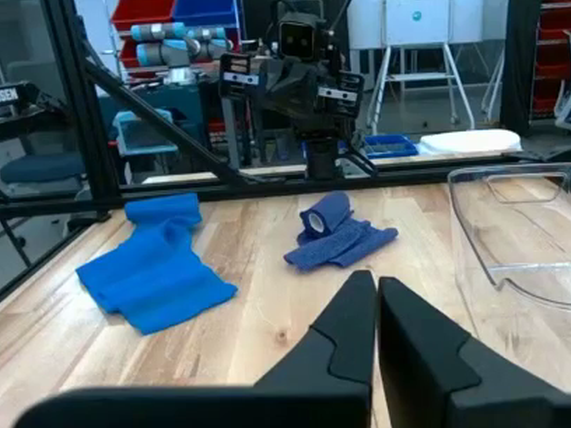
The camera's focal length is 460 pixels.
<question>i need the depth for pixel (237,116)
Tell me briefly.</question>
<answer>Looking through the camera, pixel (237,116) is about 270.8 centimetres away.</answer>
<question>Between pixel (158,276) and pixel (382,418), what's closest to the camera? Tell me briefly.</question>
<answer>Of pixel (158,276) and pixel (382,418), the camera is closer to pixel (382,418).</answer>
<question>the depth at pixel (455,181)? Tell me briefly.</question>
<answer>Pixel (455,181) lies at roughly 71.1 centimetres from the camera.</answer>
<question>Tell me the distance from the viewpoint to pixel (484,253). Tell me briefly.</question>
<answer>Seen from the camera, pixel (484,253) lies at a depth of 48.4 centimetres.</answer>
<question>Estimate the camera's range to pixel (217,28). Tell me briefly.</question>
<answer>In camera coordinates, pixel (217,28) has a depth of 331.9 centimetres.</answer>
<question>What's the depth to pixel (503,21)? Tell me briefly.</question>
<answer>From where the picture was taken, pixel (503,21) is about 440.3 centimetres away.</answer>
